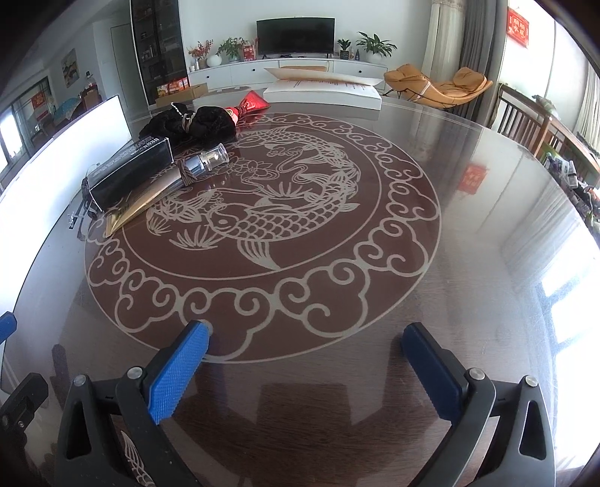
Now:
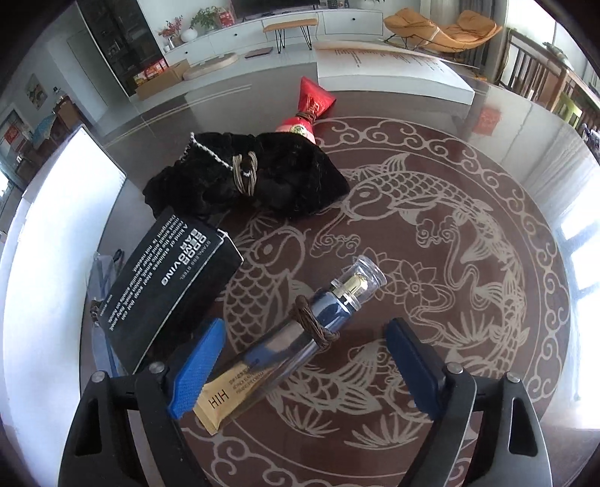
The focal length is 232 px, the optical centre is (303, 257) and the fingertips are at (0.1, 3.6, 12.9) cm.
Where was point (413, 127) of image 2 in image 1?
[309, 116]
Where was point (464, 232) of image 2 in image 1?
[306, 153]
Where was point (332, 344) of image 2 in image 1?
[193, 188]
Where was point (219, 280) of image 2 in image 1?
[156, 165]
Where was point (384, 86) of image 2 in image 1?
[309, 99]
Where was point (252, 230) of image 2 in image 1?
[185, 153]
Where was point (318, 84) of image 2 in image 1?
[261, 96]
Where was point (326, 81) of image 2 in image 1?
[268, 95]
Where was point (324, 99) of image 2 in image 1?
[259, 103]
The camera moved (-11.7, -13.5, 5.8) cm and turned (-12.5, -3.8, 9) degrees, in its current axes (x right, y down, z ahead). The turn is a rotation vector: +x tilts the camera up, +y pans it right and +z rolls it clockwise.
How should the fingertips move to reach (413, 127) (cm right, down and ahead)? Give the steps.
Match in image 1: (309, 116)
Lens distortion: too large to triangulate
Estimated depth ~ 18.2 cm
Right of the camera ~ 10.7 cm
Down from the camera ~ -12.8 cm
From the fingertips = (right, down, depth) - fingertips = (10.7, -12.8, 18.2) - (0.1, 3.6, 12.9) = (10.6, -16.4, 5.3) cm
Would the fingertips close on that exact spot? no
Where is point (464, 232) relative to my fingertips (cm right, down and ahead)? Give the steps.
Match in image 1: (306, 153)
Lens distortion: too large to triangulate
Estimated depth ~ 13.5 cm
Right of the camera ~ 11.3 cm
Down from the camera ~ -1.8 cm
From the fingertips = (right, down, depth) - fingertips = (11.3, -1.8, 13.5) - (0.1, 3.6, 12.9) = (11.2, -5.4, 0.6) cm
Would the fingertips close on that exact spot? no
